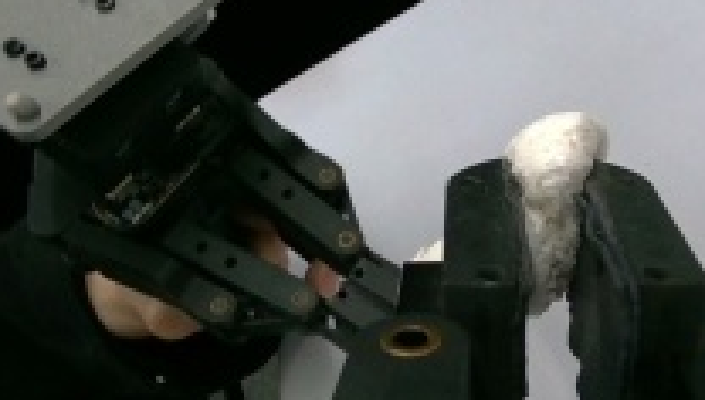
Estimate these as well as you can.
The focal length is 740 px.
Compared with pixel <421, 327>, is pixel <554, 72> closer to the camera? nope
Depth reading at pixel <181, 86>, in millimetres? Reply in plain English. It's about 253 mm away.
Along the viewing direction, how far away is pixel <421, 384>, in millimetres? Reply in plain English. That's 66 mm.
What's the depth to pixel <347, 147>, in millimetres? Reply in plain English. It's roughly 438 mm from the lens.
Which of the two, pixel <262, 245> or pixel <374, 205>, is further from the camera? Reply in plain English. pixel <374, 205>
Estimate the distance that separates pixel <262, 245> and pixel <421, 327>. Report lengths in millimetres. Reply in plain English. The distance is about 208 mm.
